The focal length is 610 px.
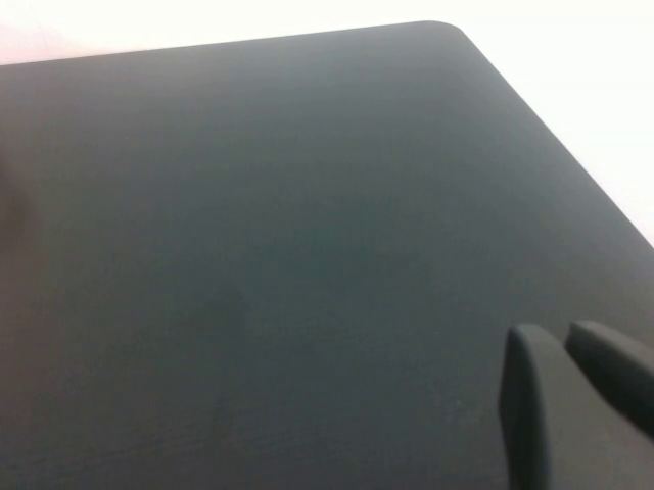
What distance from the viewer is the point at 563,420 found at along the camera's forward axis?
0.253ft

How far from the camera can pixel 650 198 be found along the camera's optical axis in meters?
0.463

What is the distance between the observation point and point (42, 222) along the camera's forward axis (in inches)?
14.90

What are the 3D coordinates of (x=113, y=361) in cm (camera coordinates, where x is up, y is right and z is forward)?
(-5.4, -10.0, 30.2)

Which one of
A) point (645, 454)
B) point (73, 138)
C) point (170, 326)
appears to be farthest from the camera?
point (73, 138)

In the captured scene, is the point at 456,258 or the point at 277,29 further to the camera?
the point at 277,29

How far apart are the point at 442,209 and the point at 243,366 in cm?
17.1

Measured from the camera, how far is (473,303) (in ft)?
1.101

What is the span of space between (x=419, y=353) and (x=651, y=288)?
0.143 m

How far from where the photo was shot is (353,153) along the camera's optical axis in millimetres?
440

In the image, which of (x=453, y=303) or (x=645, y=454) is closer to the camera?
(x=645, y=454)

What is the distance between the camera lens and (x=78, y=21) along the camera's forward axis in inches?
22.02

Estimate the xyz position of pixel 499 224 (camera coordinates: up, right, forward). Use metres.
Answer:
(0.017, 0.113, 0.385)

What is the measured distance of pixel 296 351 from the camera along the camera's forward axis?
30.9cm

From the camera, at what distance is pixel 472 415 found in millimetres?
285

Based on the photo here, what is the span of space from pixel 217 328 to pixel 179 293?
34 millimetres

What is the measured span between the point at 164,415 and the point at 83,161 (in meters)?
0.219

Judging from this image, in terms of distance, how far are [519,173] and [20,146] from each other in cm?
34.9

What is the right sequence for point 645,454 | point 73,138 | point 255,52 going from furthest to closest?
point 255,52
point 73,138
point 645,454

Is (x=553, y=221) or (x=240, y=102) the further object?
(x=240, y=102)

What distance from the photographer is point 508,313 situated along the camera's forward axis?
330 mm

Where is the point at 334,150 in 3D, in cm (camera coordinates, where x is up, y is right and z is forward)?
(7.3, 1.2, 44.2)

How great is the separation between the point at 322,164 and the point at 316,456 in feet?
0.720
